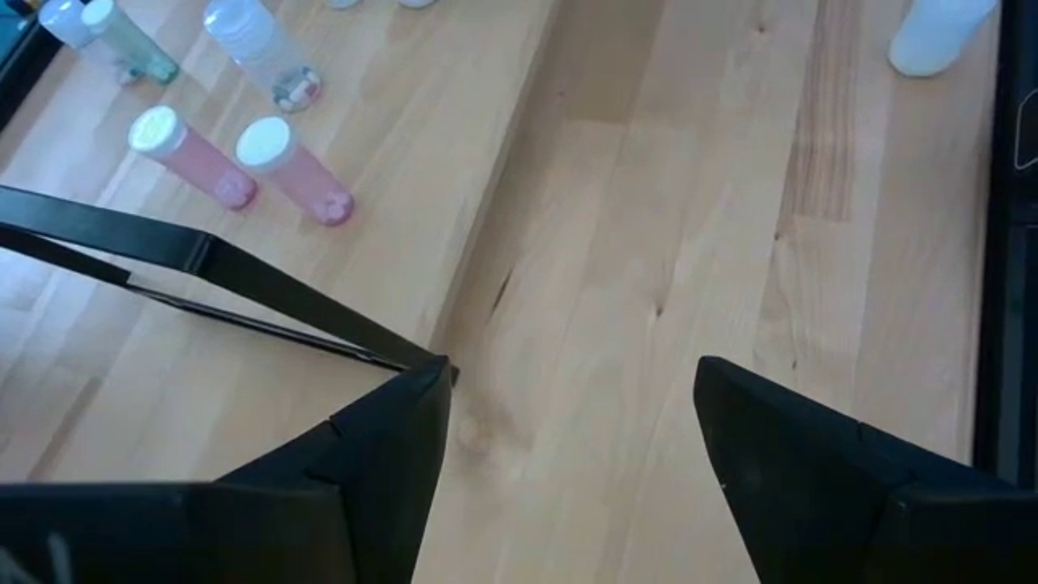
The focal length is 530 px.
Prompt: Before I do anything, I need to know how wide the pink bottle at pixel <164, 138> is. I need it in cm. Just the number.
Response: 2.3

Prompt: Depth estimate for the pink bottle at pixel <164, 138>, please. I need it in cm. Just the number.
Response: 25.0

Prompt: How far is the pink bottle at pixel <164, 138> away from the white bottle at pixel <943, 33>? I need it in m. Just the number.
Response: 0.395

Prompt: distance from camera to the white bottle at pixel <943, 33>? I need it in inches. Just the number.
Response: 10.6

